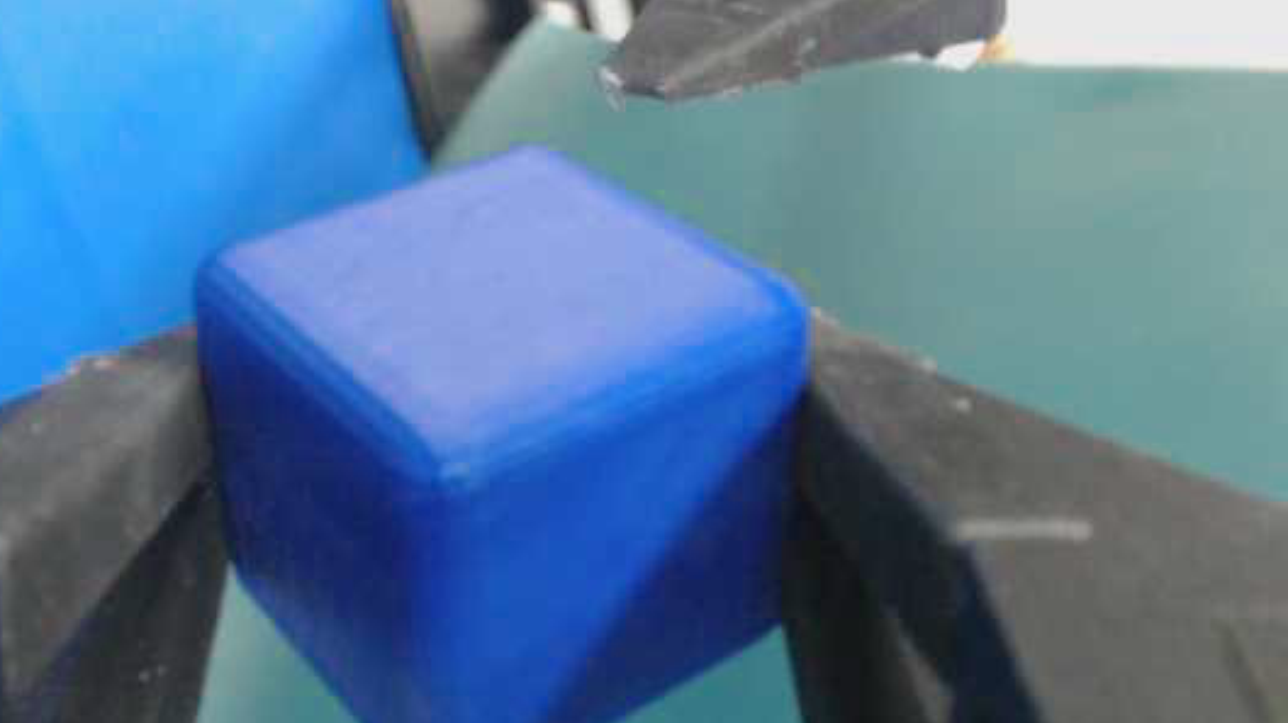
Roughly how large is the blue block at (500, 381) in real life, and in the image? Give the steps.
True span ≈ 5.1 cm
Opposite edges: (431, 179), (617, 720)
Span in the image = √((617 - 431)² + (720 - 179)²) = 572 px
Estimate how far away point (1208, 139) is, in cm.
74.1
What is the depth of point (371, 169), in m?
0.775
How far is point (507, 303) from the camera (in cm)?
12.7
